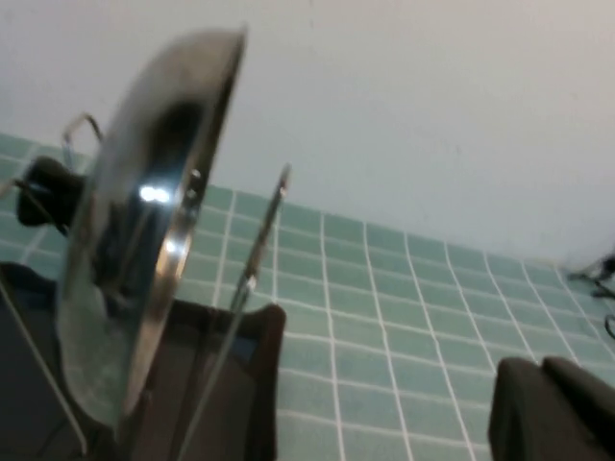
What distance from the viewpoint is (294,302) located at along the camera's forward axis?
49.9 centimetres

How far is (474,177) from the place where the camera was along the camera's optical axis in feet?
2.051

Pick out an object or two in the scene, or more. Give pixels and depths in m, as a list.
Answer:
- rack (252, 385): 0.407 m
- lid (145, 241): 0.205 m

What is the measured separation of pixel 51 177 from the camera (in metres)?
0.284

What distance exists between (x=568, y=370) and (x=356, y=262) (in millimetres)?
475

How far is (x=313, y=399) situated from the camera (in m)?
0.415

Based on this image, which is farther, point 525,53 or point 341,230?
point 341,230

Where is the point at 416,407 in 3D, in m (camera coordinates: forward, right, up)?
(0.438, 0.083, -0.123)

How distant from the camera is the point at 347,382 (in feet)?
1.439

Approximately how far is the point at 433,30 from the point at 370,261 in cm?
22.6

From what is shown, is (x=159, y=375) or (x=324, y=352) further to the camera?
(x=324, y=352)

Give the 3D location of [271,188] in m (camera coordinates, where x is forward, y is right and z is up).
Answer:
(0.627, -0.037, 0.059)

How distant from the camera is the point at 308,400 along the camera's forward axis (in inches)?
16.24

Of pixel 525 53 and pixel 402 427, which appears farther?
pixel 525 53

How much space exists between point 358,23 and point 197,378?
13.60 inches

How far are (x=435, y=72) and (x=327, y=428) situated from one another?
350mm

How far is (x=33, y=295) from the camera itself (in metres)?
0.413

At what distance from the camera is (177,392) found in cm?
38.5
